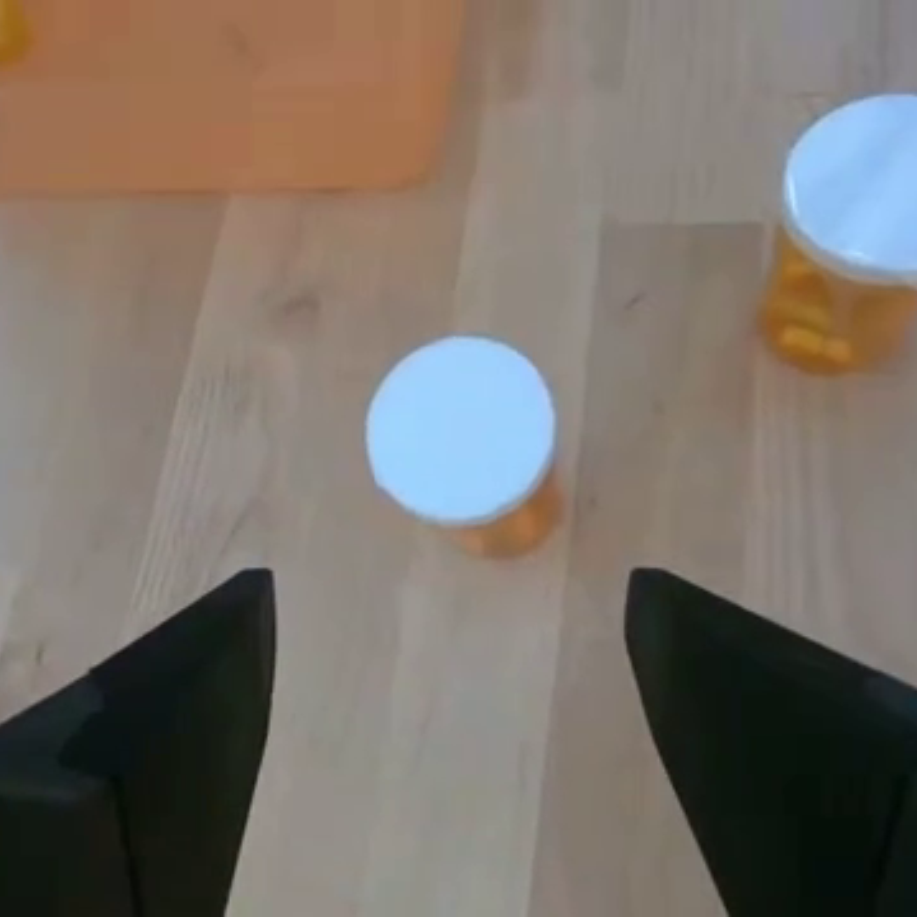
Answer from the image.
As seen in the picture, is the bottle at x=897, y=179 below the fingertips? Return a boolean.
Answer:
False
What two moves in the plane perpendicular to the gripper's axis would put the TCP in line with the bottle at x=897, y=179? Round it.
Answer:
Right: 4 in; up: 2 in
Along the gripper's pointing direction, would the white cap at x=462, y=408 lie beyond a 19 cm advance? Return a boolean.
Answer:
False
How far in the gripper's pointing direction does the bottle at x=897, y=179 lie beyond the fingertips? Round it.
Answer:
Approx. 4 in
